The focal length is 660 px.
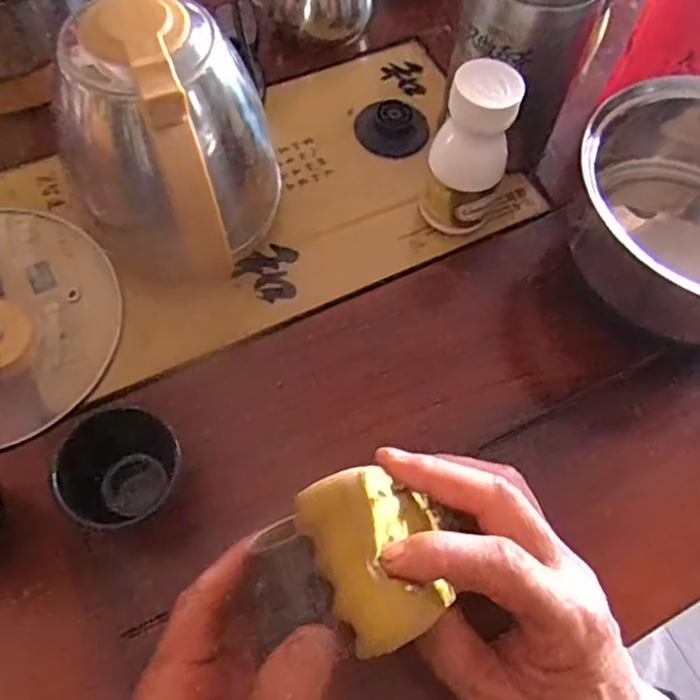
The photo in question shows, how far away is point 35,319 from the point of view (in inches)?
16.30

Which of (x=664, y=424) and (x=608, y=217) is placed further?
(x=664, y=424)

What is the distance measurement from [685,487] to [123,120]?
0.382 m

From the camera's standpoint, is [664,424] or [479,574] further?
[664,424]

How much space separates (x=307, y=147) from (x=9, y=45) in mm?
219

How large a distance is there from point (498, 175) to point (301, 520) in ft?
0.861

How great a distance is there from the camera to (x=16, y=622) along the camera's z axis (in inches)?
14.25

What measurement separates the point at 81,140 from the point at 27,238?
11.9 cm

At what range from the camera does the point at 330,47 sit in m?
0.547

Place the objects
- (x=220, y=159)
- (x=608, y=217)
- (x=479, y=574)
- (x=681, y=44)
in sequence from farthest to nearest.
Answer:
(x=681, y=44)
(x=220, y=159)
(x=608, y=217)
(x=479, y=574)

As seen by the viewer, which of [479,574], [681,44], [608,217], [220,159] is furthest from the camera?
[681,44]

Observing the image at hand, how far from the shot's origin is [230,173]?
40.3cm

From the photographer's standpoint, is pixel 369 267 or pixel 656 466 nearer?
pixel 656 466

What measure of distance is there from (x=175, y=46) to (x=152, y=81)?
3.7 centimetres

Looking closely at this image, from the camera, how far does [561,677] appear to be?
0.263m

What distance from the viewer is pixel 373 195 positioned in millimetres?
466

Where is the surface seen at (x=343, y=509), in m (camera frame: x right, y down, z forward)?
(-0.003, 0.063, 0.260)

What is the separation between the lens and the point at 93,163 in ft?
1.238

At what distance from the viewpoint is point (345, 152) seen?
1.615ft

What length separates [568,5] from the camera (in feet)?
1.264

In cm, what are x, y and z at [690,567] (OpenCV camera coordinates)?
(19.2, 12.3, 37.4)

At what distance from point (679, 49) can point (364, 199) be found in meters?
0.231

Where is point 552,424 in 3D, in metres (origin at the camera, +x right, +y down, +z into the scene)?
(0.133, 0.049, 0.437)
